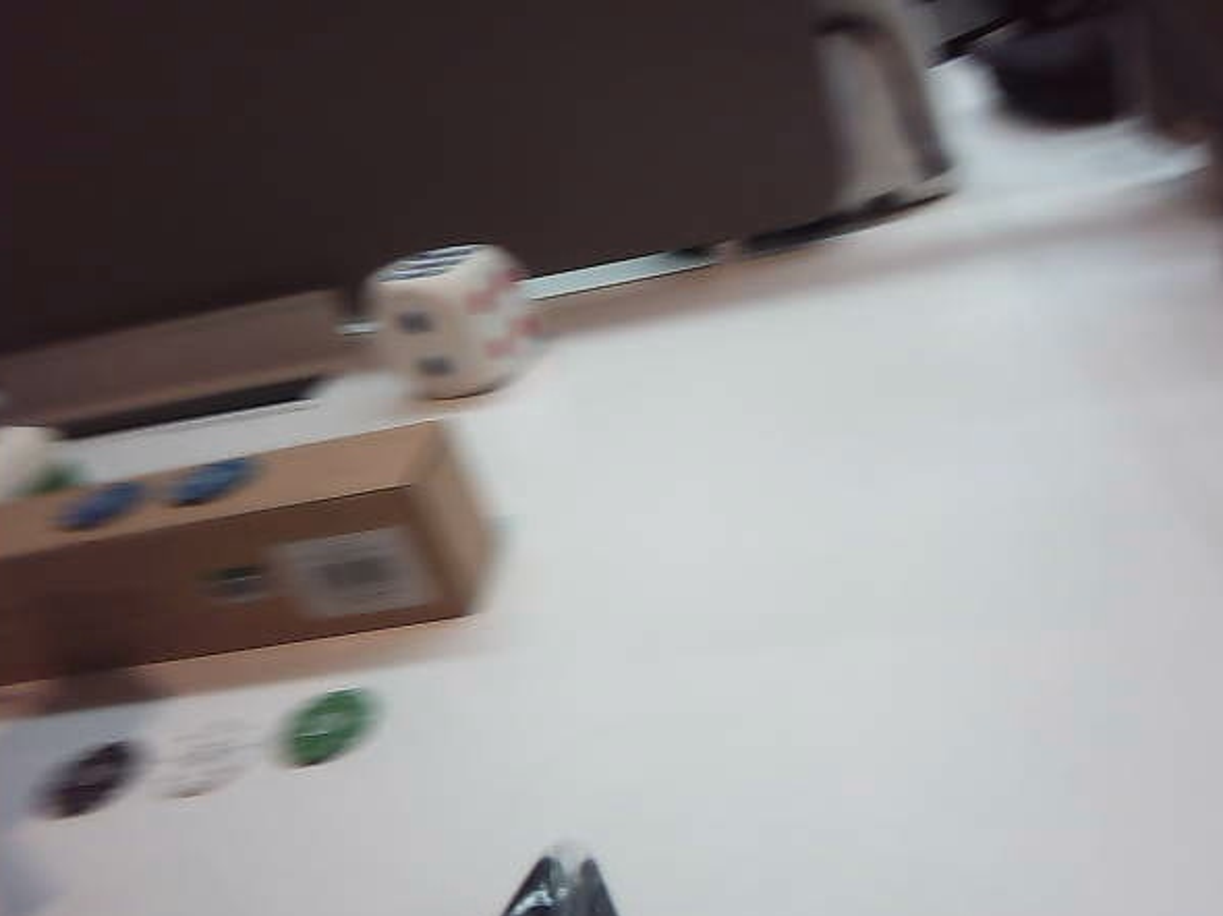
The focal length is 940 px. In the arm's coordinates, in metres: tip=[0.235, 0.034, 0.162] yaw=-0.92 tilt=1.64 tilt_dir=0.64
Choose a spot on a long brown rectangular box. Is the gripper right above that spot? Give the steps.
Long brown rectangular box: at (229, 546)
Going straight down, the gripper lands: below the image
Error right in the image ≈ -0.204 m
Error up in the image ≈ 0.277 m
Image right, in the arm's axes = (cos(yaw), sin(yaw)) = (cos(-0.92), sin(-0.92)) = (0.606, -0.796)
Image up, in the arm's axes = (-sin(yaw), cos(yaw)) = (0.796, 0.606)
Move = error right * image right + error up * image up = -0.204 * (0.606, -0.796) + 0.277 * (0.796, 0.606) = (0.097, 0.330) m
Target = tip + move = (0.235, 0.034) + (0.097, 0.330) = (0.332, 0.364) m
Distance to move = sqrt(0.097^2 + 0.330^2) = 0.344 m
Lined up (within 0.02 m)? 0.344 >= 0.02, so no
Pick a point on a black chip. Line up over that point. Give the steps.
Black chip: at (90, 780)
Going straight down, the gripper lands: below the image
Error right in the image ≈ -0.260 m
Error up in the image ≈ 0.211 m
Image right, in the arm's axes = (cos(yaw), sin(yaw)) = (cos(-0.92), sin(-0.92)) = (0.606, -0.796)
Image up, in the arm's axes = (-sin(yaw), cos(yaw)) = (0.796, 0.606)
Move = error right * image right + error up * image up = -0.260 * (0.606, -0.796) + 0.211 * (0.796, 0.606) = (0.010, 0.335) m
Target = tip + move = (0.235, 0.034) + (0.010, 0.335) = (0.245, 0.369) m
Distance to move = sqrt(0.010^2 + 0.335^2) = 0.335 m
Already lined up (within 0.02 m)? 0.335 >= 0.02, so no
